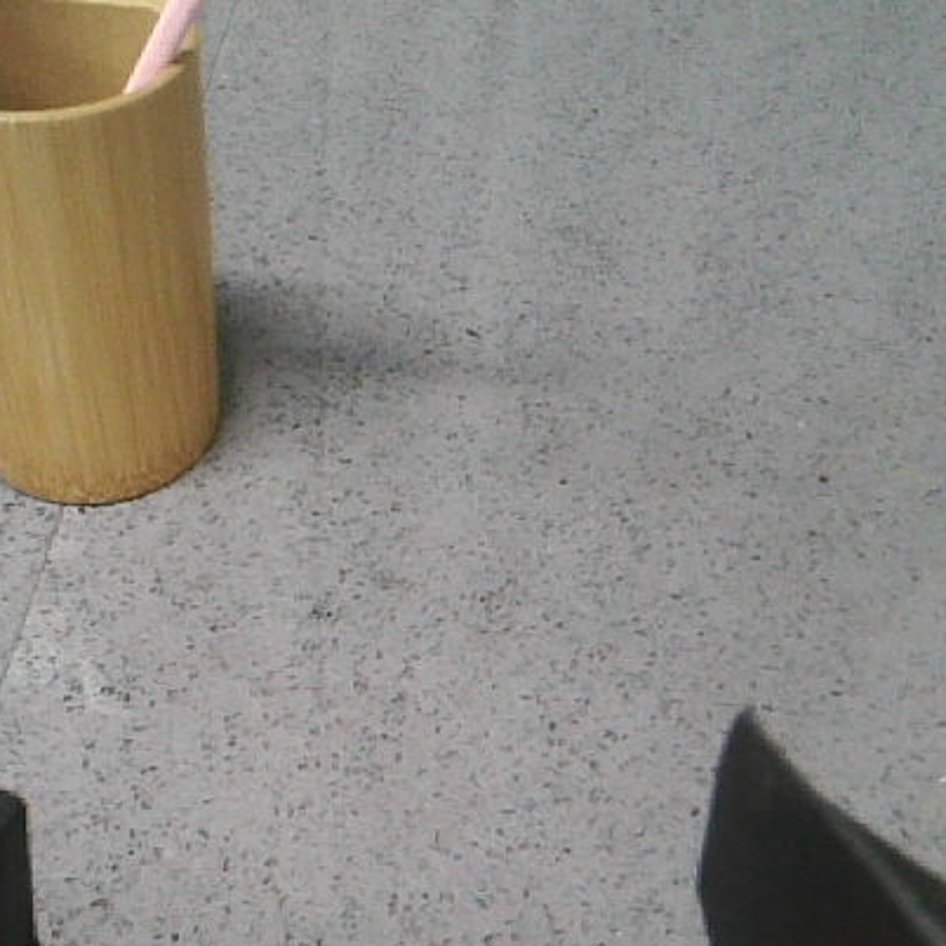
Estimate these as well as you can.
Query: From the tips of the fingers, how far forward along the approach axis is the cup?
Result: About 187 millimeters
Query: Should the hand be moved left or right to match up with the cup?
Result: Left
